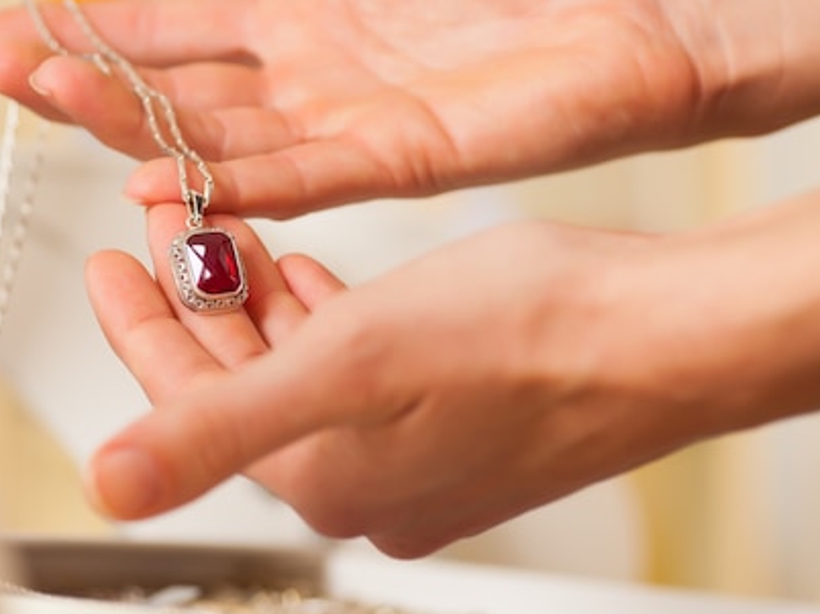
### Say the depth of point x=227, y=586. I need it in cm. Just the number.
74.9

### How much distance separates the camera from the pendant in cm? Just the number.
61.1

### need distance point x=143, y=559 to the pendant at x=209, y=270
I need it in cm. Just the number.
15.5

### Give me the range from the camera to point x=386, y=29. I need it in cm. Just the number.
75.3

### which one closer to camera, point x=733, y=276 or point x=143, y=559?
point x=733, y=276

